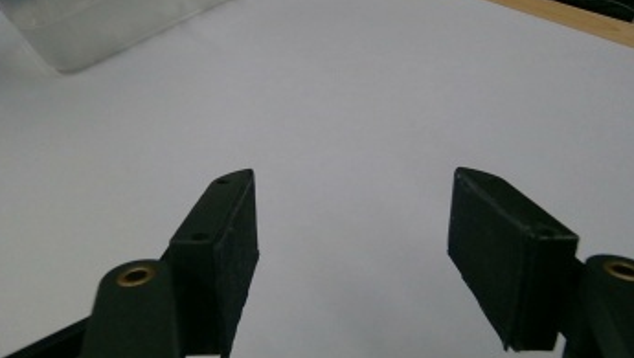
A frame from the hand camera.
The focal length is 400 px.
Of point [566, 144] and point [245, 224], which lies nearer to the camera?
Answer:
Comparing point [566, 144] with point [245, 224], the nearer to the camera is point [245, 224].
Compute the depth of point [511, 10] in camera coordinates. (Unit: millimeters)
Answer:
Relative to the camera, point [511, 10] sits at a depth of 367mm.
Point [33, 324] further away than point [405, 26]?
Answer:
no
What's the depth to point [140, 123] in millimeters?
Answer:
From the viewpoint of this photo, point [140, 123] is 307mm away.
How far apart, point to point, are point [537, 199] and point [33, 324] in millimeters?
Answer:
The straight-line distance between point [537, 199] and point [33, 324] is 286mm.
